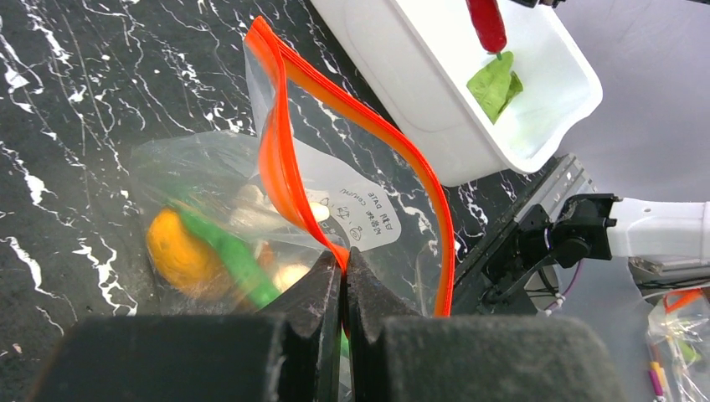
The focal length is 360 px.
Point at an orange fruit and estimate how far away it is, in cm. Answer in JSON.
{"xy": [186, 260], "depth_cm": 31.9}
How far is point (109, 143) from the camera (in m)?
0.353
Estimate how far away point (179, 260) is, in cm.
32.0
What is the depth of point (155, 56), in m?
0.400
